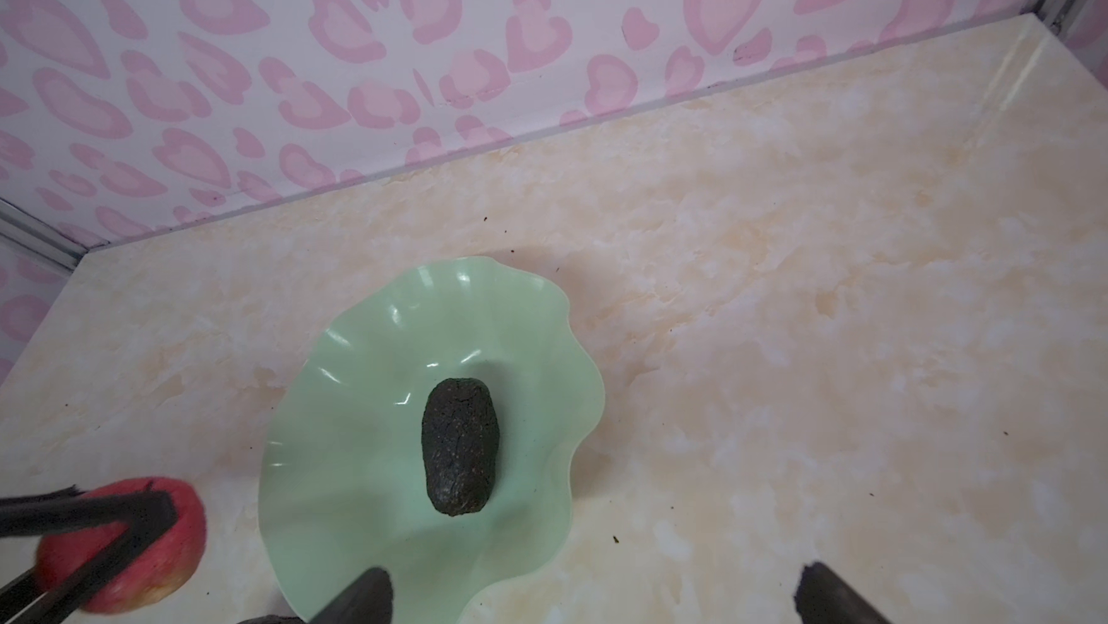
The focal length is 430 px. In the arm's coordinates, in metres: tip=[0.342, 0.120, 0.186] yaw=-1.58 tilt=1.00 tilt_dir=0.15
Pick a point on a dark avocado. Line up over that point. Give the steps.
Dark avocado: at (458, 415)
Where the gripper would land: (663, 596)
Offset right in the image ≈ -0.117 m
Offset up in the image ≈ 0.096 m
Image right, in the arm's axes = (cos(yaw), sin(yaw)) = (cos(-1.58), sin(-1.58)) = (-0.009, -1.000)
Image up, in the arm's axes = (-sin(yaw), cos(yaw)) = (1.000, -0.009)
Move = offset right × image right + offset up × image up = -0.117 × (-0.009, -1.000) + 0.096 × (1.000, -0.009) = (0.097, 0.116) m
Goal = tip + move = (0.342, 0.120) + (0.097, 0.116) = (0.439, 0.236) m
Distance to move = √(0.097² + 0.116²) = 0.151 m
Lined up before the move (within 0.02 m)? 0.151 ≥ 0.02, so no
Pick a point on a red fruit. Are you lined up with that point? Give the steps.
Red fruit: at (159, 571)
Where the gripper would land: (663, 596)
Offset right in the image ≈ -0.207 m
Offset up in the image ≈ 0.011 m
Image right, in the arm's axes = (cos(yaw), sin(yaw)) = (cos(-1.58), sin(-1.58)) = (-0.009, -1.000)
Image up, in the arm's axes = (-sin(yaw), cos(yaw)) = (1.000, -0.009)
Move = offset right × image right + offset up × image up = -0.207 × (-0.009, -1.000) + 0.011 × (1.000, -0.009) = (0.013, 0.207) m
Goal = tip + move = (0.342, 0.120) + (0.013, 0.207) = (0.355, 0.327) m
Distance to move = √(0.013² + 0.207²) = 0.207 m
Lined up (within 0.02 m)? 0.207 ≥ 0.02, so no
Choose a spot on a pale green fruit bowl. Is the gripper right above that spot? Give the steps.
Pale green fruit bowl: at (466, 318)
Where the gripper would land: (663, 596)
Offset right in the image ≈ -0.130 m
Offset up in the image ≈ 0.176 m
Image right, in the arm's axes = (cos(yaw), sin(yaw)) = (cos(-1.58), sin(-1.58)) = (-0.009, -1.000)
Image up, in the arm's axes = (-sin(yaw), cos(yaw)) = (1.000, -0.009)
Move = offset right × image right + offset up × image up = -0.130 × (-0.009, -1.000) + 0.176 × (1.000, -0.009) = (0.177, 0.128) m
Goal = tip + move = (0.342, 0.120) + (0.177, 0.128) = (0.519, 0.248) m
Distance to move = √(0.177² + 0.128²) = 0.218 m
Lined up (within 0.02 m)? 0.218 ≥ 0.02, so no
